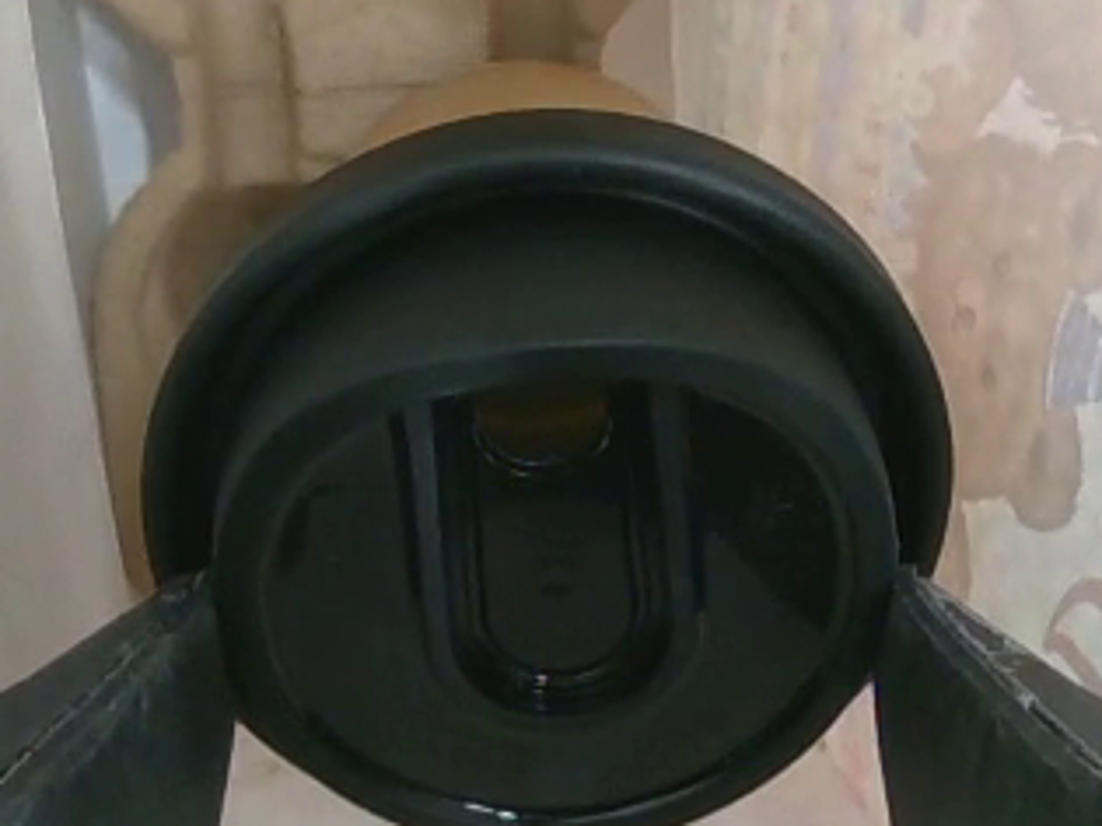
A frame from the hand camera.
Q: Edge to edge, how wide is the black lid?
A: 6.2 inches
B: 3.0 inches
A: B
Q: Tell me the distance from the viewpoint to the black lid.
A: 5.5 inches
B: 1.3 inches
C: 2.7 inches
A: A
